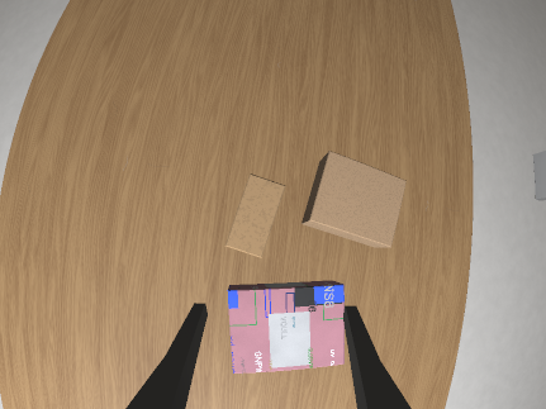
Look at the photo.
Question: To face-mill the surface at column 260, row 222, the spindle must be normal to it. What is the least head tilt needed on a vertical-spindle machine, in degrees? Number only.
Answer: 0

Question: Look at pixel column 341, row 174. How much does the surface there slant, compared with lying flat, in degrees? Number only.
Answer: 0

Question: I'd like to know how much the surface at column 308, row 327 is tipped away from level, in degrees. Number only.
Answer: 0

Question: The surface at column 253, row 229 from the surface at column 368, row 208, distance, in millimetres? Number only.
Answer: 112

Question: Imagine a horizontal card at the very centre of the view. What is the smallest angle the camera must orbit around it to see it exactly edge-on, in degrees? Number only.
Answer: 80

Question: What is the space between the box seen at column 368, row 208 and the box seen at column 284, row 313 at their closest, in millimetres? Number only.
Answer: 43

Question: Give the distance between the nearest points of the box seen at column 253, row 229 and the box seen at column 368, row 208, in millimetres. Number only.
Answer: 31

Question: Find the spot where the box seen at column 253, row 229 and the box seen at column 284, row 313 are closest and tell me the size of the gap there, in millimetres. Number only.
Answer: 26

